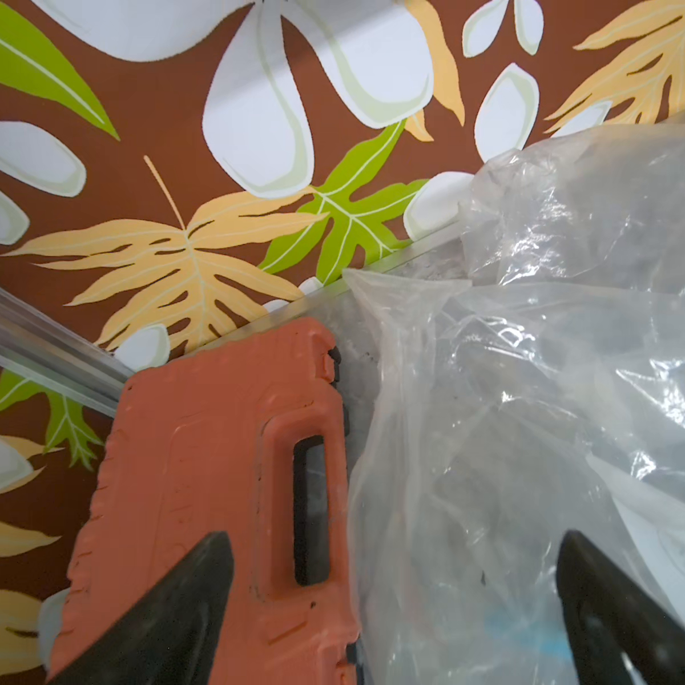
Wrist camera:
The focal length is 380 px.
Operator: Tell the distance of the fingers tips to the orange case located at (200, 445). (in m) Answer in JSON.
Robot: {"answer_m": 0.229}
